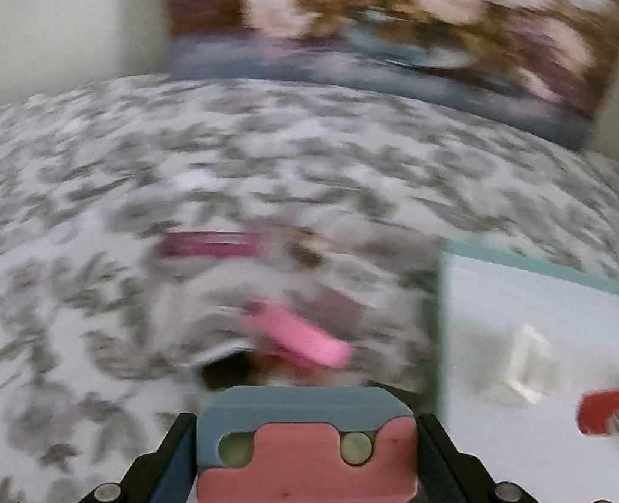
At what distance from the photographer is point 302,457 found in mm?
95

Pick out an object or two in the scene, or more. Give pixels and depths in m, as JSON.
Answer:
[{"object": "leaf-patterned bedspread", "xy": [64, 199], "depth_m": 0.323}, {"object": "pink-and-blue key-shaped block", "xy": [306, 457], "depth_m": 0.095}]

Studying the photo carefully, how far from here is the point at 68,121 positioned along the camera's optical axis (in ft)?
1.381

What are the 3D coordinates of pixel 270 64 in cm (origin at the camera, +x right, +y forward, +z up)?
(-4.9, 44.3, 25.1)

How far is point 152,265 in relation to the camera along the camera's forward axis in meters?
0.272

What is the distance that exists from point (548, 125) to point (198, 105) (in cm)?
45.8

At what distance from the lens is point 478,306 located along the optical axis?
0.257 metres

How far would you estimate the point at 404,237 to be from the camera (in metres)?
0.295

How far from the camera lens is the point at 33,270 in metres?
0.268

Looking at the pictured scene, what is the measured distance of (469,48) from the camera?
38.0 centimetres

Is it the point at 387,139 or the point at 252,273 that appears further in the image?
the point at 387,139

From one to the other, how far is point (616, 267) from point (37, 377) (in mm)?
554

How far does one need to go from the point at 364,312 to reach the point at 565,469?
0.624 ft

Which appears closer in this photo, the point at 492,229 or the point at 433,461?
the point at 433,461

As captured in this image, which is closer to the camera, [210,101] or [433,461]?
[433,461]

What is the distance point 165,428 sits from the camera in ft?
0.651

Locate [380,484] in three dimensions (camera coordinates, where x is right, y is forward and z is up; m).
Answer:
(0.022, 0.093, -0.069)

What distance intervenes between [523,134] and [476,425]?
40.1cm
